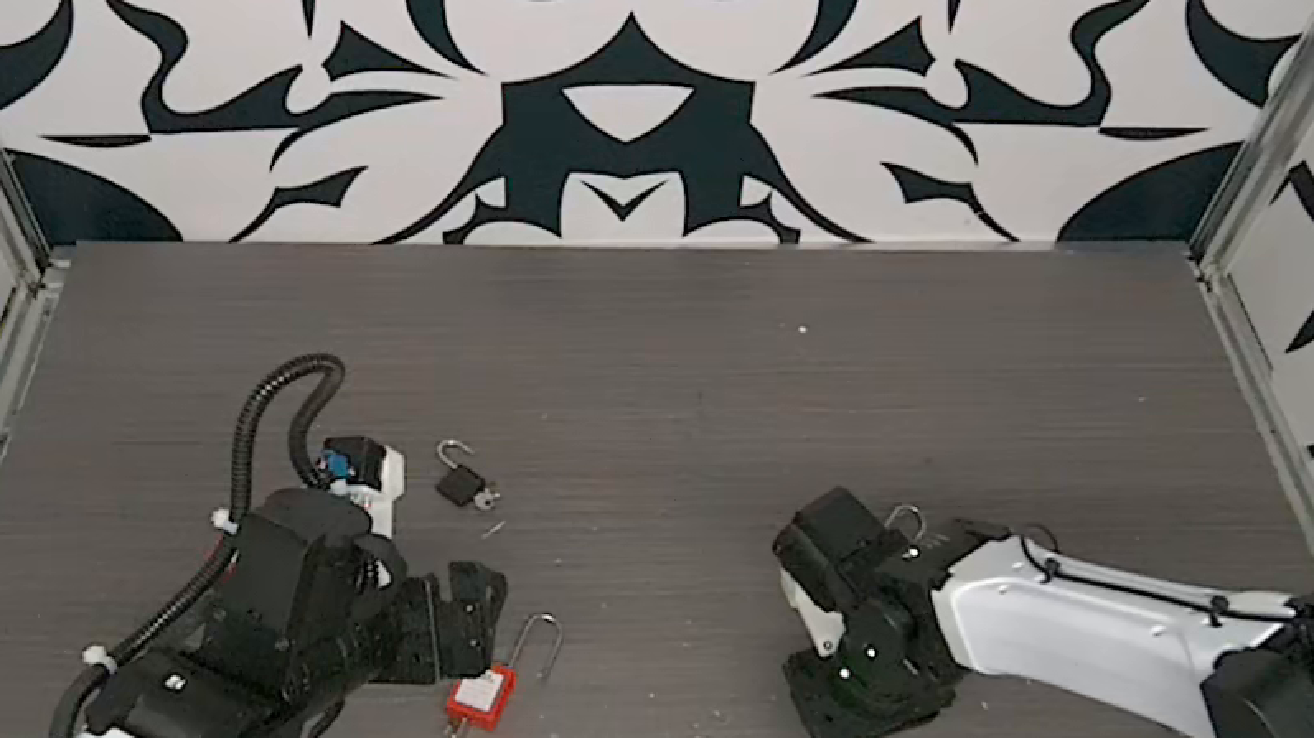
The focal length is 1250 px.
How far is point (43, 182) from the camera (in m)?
1.232
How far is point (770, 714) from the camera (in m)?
0.938
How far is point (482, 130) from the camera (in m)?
1.182
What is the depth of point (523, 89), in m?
1.153
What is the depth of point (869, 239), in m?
1.291
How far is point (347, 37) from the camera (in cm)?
110.8
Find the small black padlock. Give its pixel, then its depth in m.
(460, 483), 1.066 m
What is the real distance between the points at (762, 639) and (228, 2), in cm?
70.1
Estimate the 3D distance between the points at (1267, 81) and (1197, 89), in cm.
6.4
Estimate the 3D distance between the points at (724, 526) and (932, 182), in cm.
44.3
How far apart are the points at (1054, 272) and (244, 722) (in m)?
0.989
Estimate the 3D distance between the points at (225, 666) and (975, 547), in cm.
40.2
